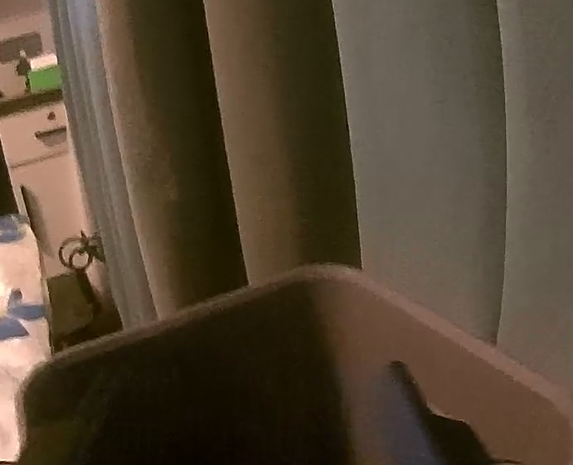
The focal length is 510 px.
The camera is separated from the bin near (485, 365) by twenty-five centimetres.
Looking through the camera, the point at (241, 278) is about forty-two centimetres away.
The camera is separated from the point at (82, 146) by one hundred fourteen centimetres.
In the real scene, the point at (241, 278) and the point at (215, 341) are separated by nine centimetres, point to point.
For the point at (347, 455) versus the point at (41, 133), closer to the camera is the point at (347, 455).
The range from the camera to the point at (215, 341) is thirty-four centimetres.
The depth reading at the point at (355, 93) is thirty centimetres.
